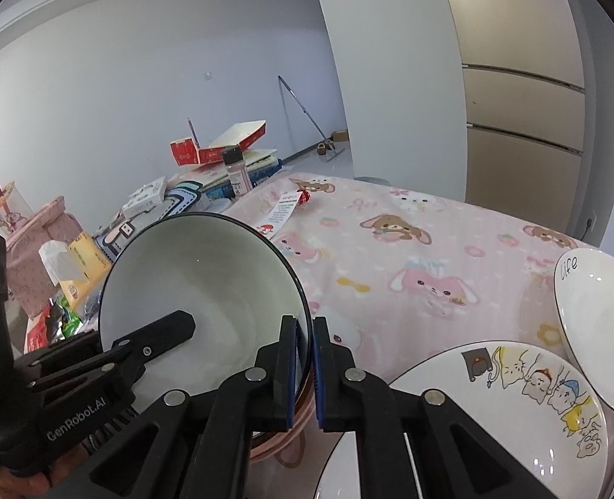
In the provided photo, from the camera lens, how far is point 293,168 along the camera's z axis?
9.418 ft

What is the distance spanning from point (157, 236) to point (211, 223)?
33 millimetres

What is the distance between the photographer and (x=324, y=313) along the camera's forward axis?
0.763 feet

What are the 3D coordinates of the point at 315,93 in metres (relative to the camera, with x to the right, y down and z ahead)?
(0.130, -2.020, 2.960)

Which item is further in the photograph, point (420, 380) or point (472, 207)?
point (472, 207)

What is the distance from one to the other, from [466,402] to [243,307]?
0.534ft

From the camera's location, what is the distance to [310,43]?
8.532 ft

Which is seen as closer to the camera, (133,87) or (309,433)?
(309,433)

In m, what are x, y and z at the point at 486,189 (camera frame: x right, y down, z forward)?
(0.759, -0.256, 0.895)

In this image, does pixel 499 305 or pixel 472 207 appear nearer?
pixel 499 305

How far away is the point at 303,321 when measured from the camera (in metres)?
0.12

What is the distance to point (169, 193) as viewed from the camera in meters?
0.42

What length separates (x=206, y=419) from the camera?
59 mm

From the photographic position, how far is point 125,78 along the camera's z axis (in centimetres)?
141.6

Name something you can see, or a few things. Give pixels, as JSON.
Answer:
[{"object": "dark-rimmed plate", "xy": [342, 482]}, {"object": "pinkish-brown dish", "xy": [287, 431]}, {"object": "cartoon-cat plate", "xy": [533, 393]}]

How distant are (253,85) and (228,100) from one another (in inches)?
14.68

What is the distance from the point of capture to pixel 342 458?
108 millimetres

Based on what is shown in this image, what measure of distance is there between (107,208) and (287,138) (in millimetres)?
2130
